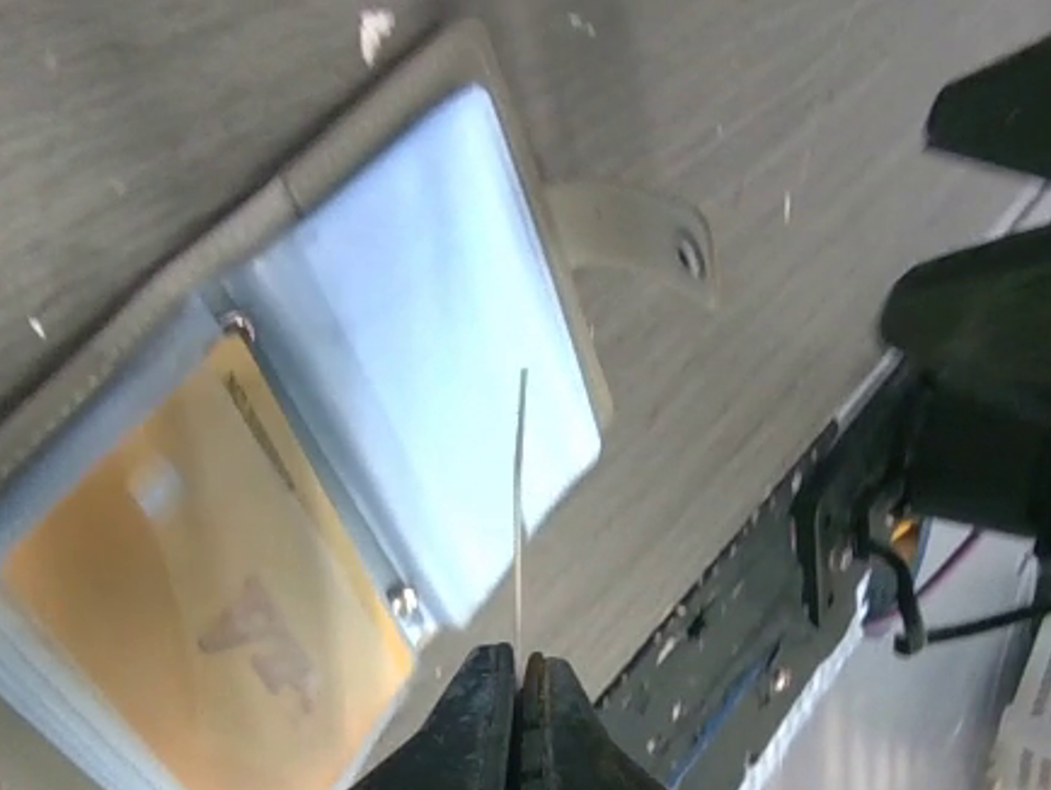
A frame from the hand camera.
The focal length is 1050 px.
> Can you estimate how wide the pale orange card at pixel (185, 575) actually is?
5.2 centimetres
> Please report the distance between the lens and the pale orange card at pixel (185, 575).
16.6 centimetres
